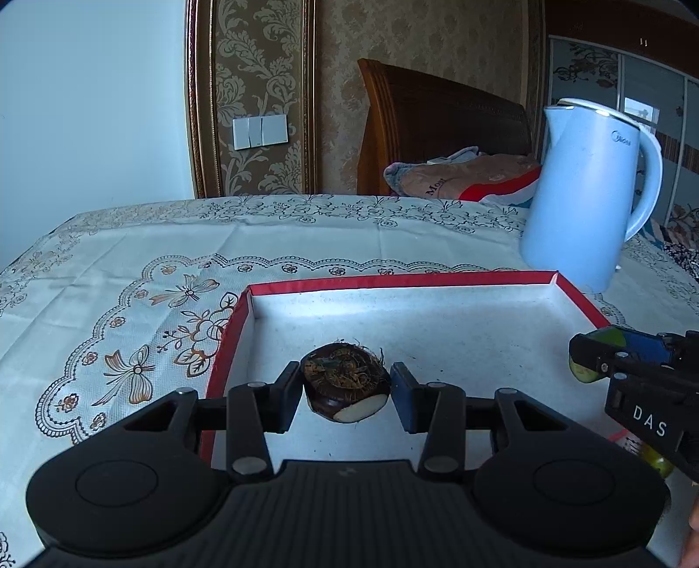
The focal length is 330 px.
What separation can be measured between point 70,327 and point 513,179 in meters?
1.536

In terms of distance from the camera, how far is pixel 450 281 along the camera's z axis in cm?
29.2

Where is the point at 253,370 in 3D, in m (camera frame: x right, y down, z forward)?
(-0.069, 0.059, 0.232)

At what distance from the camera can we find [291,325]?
0.902ft

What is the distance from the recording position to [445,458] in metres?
0.063

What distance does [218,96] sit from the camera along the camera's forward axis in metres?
0.713

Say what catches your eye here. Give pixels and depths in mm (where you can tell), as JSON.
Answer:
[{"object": "floral embroidered tablecloth", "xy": [131, 271], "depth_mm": 353}, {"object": "dark brown water chestnut", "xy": [344, 381]}, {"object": "red-rimmed tray", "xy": [437, 279], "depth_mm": 290}]

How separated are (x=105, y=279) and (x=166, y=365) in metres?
0.208

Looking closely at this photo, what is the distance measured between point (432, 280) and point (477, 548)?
264 millimetres

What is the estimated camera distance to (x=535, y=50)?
73.28 inches

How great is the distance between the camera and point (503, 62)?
1.656 metres

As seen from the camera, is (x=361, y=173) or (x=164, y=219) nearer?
(x=164, y=219)

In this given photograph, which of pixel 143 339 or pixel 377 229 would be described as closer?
pixel 143 339

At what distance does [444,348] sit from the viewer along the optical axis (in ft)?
0.838

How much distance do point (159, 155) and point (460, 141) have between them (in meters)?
1.302

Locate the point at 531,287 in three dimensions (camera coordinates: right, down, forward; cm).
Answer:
(19.4, -0.4, 30.3)

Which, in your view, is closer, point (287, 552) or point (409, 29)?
point (287, 552)

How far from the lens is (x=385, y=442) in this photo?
0.186m
